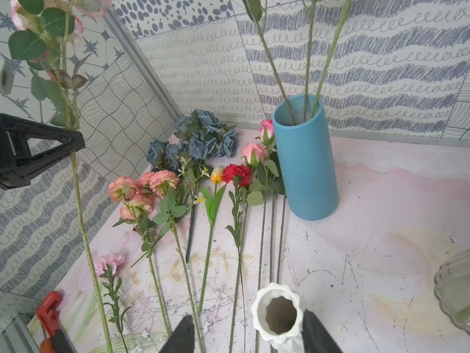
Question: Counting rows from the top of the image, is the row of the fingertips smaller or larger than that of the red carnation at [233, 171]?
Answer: The row number is larger for the fingertips.

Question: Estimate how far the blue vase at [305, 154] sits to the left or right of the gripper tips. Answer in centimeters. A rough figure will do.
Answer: Something like 8 cm to the right.

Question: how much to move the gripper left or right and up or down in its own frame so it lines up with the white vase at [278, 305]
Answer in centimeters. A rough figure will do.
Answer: Move the gripper 3 cm to the right and 12 cm down.

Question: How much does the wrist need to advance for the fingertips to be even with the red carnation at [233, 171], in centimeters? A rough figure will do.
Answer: Approx. 42 cm.

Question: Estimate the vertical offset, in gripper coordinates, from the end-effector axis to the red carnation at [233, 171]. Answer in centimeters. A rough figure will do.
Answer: You'd move 9 cm down.

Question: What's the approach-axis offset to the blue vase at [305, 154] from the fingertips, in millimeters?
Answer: About 252 mm along the axis.

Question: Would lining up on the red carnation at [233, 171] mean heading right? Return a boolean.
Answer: false

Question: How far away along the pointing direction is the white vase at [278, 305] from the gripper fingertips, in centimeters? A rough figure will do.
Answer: Approximately 11 cm.

